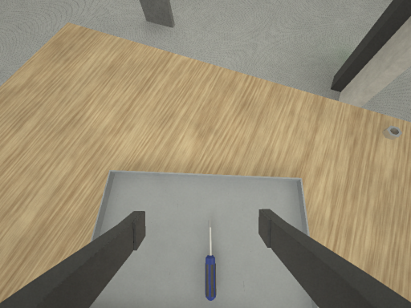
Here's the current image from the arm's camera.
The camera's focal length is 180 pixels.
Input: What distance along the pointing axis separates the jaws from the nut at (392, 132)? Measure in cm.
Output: Around 16.5 centimeters forward.
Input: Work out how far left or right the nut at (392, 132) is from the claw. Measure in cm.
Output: That's 32.4 centimeters right.
